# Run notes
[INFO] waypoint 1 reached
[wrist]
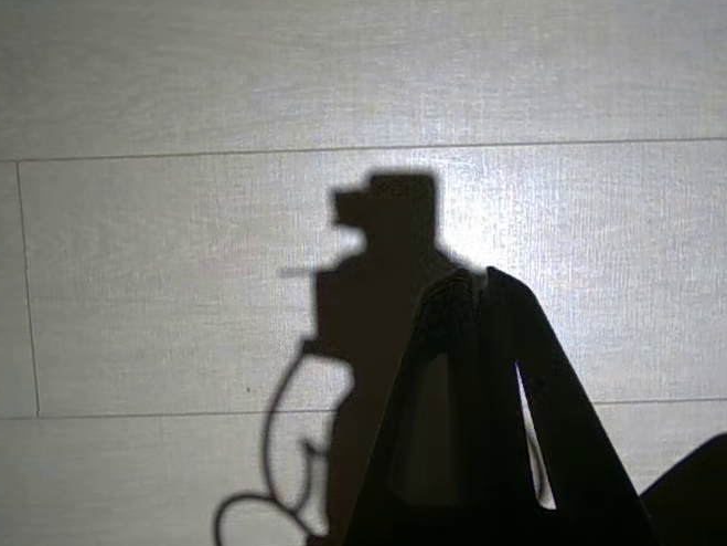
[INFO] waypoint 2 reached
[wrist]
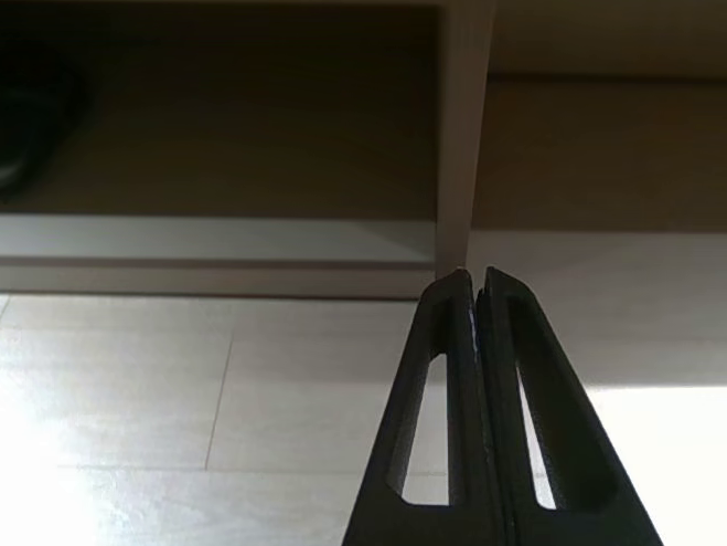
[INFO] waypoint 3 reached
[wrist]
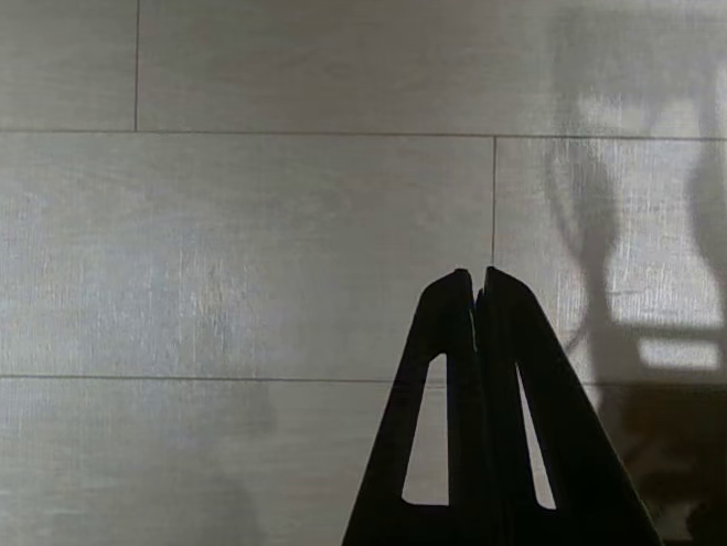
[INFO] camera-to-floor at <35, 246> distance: 596 millimeters.
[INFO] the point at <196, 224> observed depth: 587 millimeters.
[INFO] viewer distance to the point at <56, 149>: 599 millimeters.
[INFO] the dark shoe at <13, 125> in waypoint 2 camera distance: 1002 millimeters.
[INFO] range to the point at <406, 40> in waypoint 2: 1199 millimeters.
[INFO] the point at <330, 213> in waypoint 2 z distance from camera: 959 millimeters.
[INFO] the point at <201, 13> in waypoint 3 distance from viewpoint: 595 millimeters.
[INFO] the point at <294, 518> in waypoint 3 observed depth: 568 millimeters.
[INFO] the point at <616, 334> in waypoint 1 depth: 536 millimeters.
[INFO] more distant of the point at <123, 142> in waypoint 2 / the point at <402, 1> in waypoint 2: The point at <123, 142> in waypoint 2.
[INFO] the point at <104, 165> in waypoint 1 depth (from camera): 561 millimeters.
